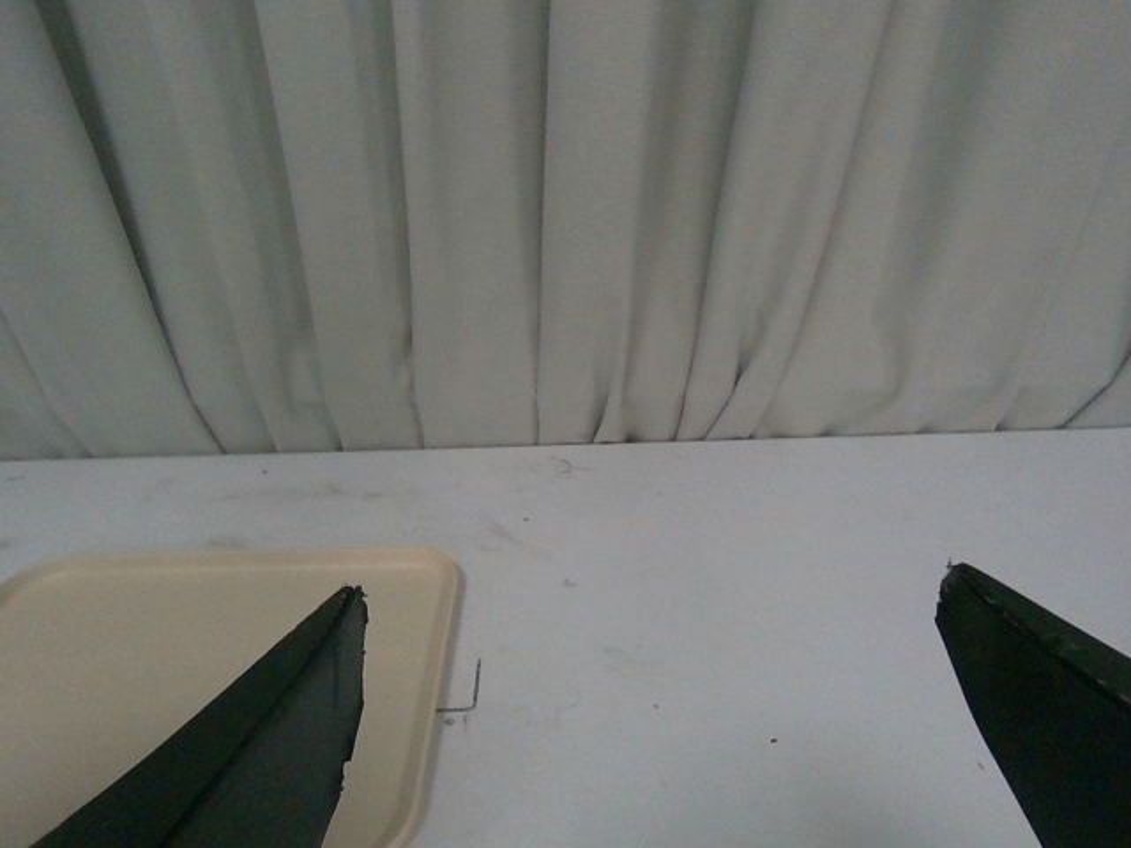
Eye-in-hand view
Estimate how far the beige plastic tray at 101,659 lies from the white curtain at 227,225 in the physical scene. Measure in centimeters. The beige plastic tray at 101,659 lies at a distance from the white curtain at 227,225 of about 29 centimeters.
